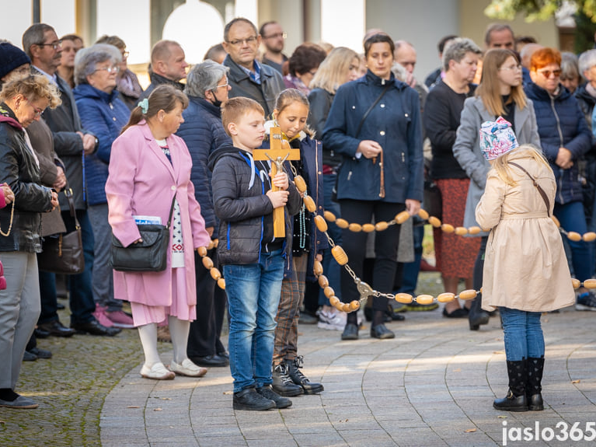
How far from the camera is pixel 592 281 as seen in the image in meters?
11.8

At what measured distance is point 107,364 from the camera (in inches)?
512

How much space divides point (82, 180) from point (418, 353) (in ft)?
12.5

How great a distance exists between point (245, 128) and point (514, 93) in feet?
17.7

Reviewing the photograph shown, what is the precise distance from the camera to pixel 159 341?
1461 cm

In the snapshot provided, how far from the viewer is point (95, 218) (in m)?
15.7

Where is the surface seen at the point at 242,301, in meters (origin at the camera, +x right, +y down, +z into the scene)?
(-0.34, 0.48, 10.20)

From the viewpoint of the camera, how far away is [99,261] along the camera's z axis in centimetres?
1574

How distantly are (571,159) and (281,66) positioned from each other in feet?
16.6

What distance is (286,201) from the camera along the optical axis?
1018cm

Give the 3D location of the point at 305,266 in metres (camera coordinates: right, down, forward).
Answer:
(0.05, 0.29, 11.43)

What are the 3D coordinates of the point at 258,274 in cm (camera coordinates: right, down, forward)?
(-25, 32, 1030)

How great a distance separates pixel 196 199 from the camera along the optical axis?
42.3 feet

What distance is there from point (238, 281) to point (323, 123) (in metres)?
5.95

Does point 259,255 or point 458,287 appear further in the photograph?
point 458,287

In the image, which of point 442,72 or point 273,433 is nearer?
point 273,433

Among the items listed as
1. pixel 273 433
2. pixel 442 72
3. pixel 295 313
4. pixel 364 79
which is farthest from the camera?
pixel 442 72

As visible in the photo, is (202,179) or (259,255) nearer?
(259,255)

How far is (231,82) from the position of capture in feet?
47.1

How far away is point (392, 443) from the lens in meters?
8.96

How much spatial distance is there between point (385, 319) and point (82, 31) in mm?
9215

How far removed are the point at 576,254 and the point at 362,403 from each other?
283 inches

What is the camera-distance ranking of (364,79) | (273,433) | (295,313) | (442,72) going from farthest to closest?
1. (442,72)
2. (364,79)
3. (295,313)
4. (273,433)
